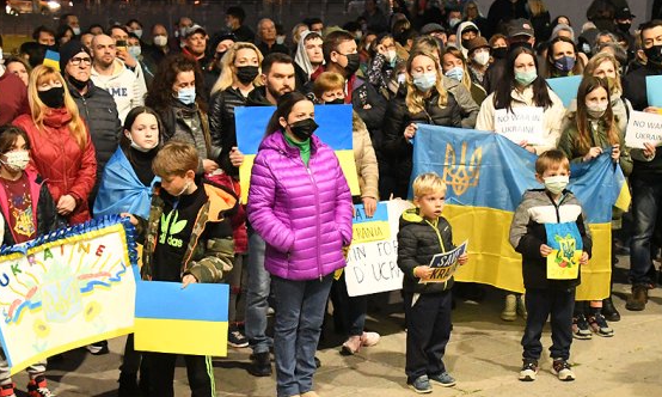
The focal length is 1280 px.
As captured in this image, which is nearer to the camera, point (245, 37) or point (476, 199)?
point (476, 199)

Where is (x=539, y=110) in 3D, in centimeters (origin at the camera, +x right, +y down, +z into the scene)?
(167, -71, 1018)

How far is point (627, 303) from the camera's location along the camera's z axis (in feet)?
35.2

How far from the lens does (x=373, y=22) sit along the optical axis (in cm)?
2396

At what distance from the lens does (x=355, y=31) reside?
64.7ft

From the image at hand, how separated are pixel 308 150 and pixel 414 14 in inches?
818

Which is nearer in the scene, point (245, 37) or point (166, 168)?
point (166, 168)

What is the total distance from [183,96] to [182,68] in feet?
0.68

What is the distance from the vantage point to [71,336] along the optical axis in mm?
7763

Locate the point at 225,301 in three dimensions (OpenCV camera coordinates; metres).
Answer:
(-0.62, 0.61, 7.49)

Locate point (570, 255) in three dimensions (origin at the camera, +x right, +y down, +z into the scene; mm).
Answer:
(1617, 383, 8543)

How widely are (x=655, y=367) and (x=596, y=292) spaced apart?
3.37 ft

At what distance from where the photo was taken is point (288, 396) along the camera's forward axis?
8.31 metres

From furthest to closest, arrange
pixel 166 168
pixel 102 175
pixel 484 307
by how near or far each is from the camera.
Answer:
pixel 484 307, pixel 102 175, pixel 166 168

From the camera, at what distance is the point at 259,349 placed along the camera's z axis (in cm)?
920

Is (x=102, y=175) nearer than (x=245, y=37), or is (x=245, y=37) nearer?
(x=102, y=175)

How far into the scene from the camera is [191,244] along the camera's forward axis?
7.66m

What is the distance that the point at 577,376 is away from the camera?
880 cm

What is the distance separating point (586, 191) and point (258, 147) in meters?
2.75

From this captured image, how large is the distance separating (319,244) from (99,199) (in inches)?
66.7

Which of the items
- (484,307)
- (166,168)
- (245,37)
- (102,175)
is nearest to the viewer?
(166,168)

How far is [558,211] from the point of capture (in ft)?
28.4

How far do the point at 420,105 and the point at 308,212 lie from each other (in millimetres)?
2568
